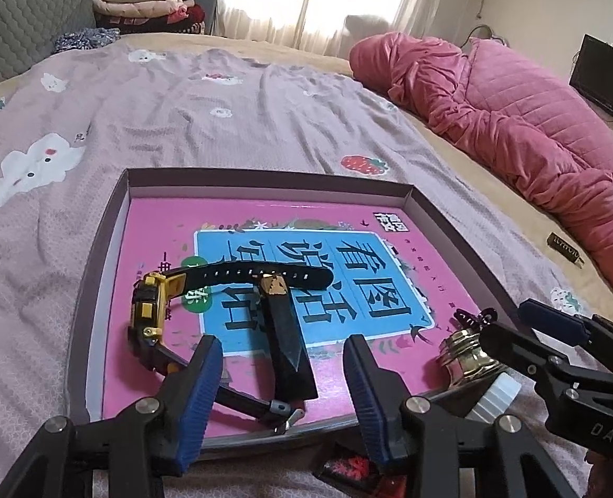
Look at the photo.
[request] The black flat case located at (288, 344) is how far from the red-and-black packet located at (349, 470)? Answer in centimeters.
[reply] 7.7
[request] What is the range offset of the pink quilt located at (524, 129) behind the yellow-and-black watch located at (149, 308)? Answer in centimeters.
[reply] 50.6
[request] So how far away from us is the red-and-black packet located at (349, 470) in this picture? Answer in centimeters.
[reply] 13.8
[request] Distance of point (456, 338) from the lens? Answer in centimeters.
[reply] 18.2
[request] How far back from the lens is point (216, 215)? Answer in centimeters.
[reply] 26.6
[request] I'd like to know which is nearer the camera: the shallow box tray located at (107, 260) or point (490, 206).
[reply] shallow box tray located at (107, 260)
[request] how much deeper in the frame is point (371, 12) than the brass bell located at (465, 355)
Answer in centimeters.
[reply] 214.4
